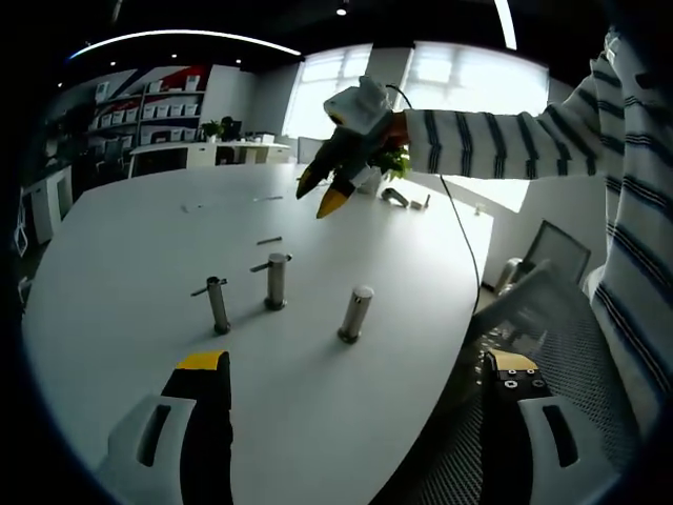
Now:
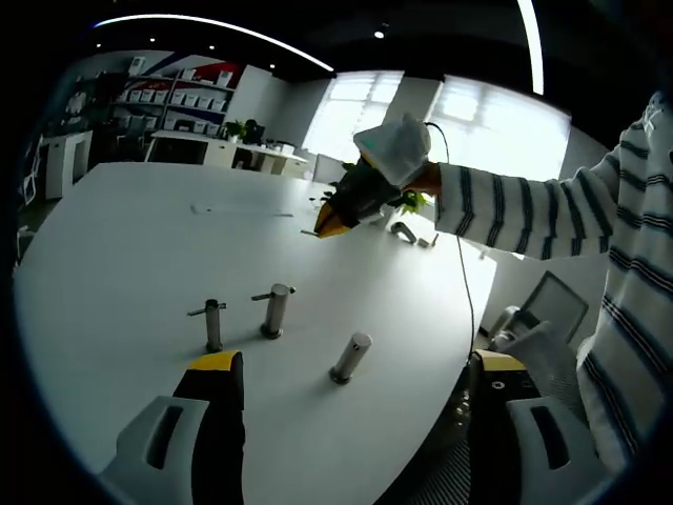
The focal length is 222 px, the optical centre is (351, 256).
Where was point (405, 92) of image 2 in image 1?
[376, 63]
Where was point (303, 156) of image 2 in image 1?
[284, 142]
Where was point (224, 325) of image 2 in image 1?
[228, 303]
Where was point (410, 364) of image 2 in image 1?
[417, 317]
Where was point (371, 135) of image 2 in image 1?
[337, 97]
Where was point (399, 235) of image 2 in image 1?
[390, 200]
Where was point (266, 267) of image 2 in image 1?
[262, 246]
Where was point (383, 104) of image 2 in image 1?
[356, 79]
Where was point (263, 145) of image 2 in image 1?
[243, 139]
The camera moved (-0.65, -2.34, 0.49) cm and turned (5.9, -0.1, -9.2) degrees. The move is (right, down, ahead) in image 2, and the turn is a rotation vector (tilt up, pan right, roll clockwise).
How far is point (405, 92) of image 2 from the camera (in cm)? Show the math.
Match in image 1: (376, 63)
Lens distortion: too large to triangulate
Estimated depth ≈ 240.3 cm
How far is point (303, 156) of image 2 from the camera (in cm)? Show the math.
Match in image 1: (284, 142)
Lens distortion: too large to triangulate
Estimated depth ≈ 394.6 cm
